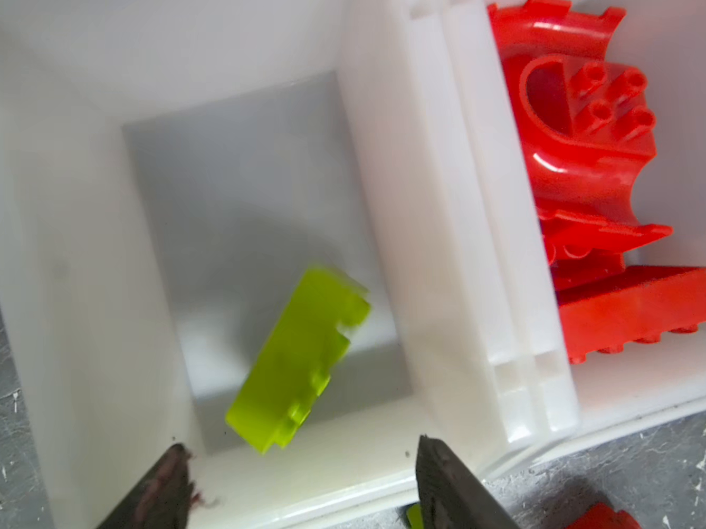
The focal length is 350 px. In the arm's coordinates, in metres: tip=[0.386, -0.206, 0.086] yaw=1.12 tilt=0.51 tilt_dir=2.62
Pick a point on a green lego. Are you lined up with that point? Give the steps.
Green lego: pixel (305, 347)
Going straight down, the gripper lands at: (303, 424)
Error right in the picture ≈ 0.000 m
Error up in the picture ≈ 0.025 m
Picture right, in the arm's axes = (cos(yaw), sin(yaw)) = (cos(1.12), sin(1.12)) = (0.436, 0.900)
Picture up, in the arm's axes = (-sin(yaw), cos(yaw)) = (-0.900, 0.436)
Move = error right × picture right + error up × picture up = 0.000 × (0.436, 0.900) + 0.025 × (-0.900, 0.436) = (-0.023, 0.011) m
New position = tip + move = (0.386, -0.206) + (-0.023, 0.011) = (0.363, -0.195) m
Distance to move = √((-0.023)² + 0.011²) = 0.025 m
Lined up (within 0.02 m)? 0.025 ≥ 0.02, so no
